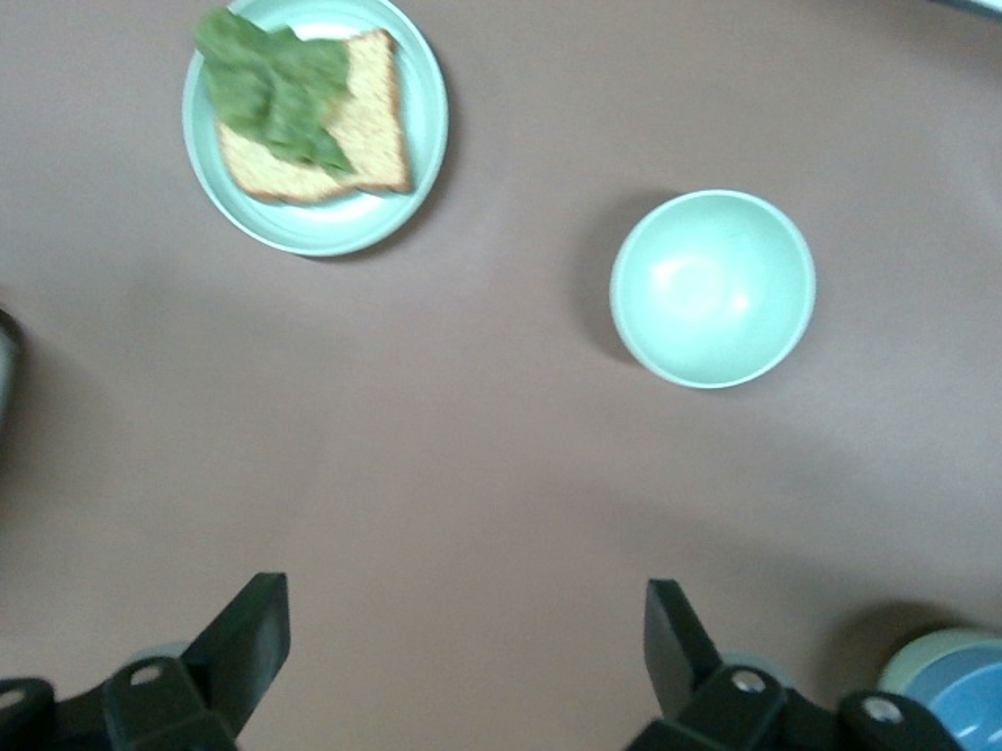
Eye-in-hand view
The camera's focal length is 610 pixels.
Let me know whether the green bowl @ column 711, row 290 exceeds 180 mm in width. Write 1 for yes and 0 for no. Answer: 0
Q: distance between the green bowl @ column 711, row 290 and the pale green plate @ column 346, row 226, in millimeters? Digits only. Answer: 286
